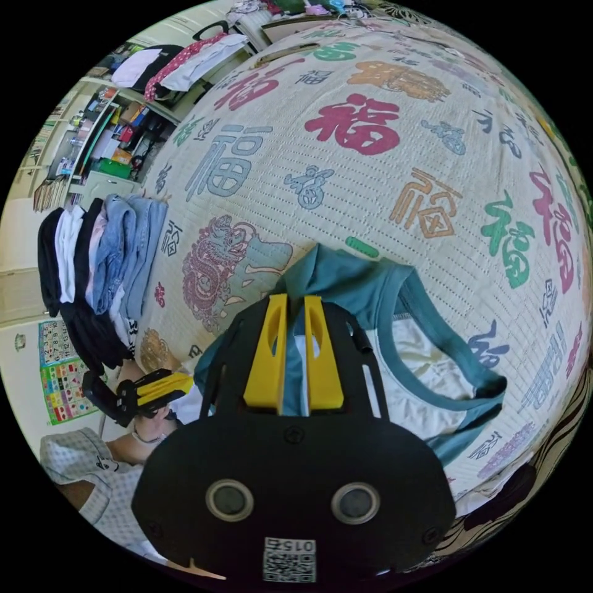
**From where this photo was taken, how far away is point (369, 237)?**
Its depth is about 14.4 centimetres.

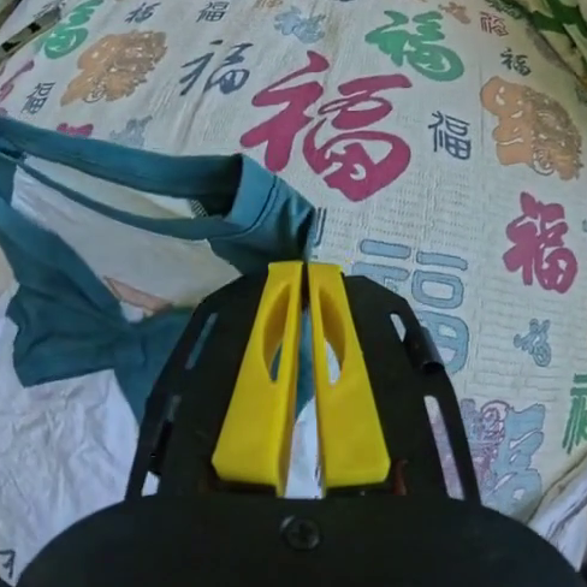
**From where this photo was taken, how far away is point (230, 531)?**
Its depth is about 4.7 centimetres.

